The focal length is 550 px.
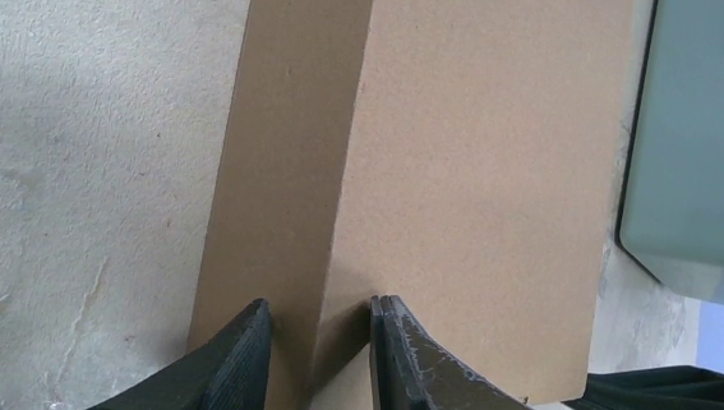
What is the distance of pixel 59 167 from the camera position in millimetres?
147

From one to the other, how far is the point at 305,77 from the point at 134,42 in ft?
0.169

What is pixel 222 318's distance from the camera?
0.165 metres

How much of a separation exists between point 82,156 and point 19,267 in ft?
0.110

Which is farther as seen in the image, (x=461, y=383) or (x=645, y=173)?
(x=645, y=173)

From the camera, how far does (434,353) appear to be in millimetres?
102

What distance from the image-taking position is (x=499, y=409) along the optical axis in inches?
2.98

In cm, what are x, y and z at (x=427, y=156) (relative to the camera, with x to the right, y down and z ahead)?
(1.9, -1.4, 16.5)

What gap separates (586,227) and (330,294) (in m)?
0.155

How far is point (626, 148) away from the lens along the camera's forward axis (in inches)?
18.21

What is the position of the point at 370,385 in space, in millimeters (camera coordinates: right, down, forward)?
(2, 49, 149)

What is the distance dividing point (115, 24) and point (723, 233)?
1.345ft

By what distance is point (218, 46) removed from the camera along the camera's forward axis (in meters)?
0.181

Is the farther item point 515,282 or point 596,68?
point 596,68

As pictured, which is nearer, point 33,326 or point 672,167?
point 33,326

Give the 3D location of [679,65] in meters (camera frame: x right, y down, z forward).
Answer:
(0.262, -0.115, 0.453)

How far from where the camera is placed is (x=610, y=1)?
10.02 inches

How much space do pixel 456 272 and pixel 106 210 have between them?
108 mm

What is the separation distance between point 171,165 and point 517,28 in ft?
0.423

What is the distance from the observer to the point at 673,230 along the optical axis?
41.8 cm

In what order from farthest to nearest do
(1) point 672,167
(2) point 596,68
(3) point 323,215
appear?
1. (1) point 672,167
2. (2) point 596,68
3. (3) point 323,215

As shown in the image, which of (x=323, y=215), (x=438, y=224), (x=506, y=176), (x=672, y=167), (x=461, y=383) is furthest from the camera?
(x=672, y=167)

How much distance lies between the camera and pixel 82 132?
0.151m
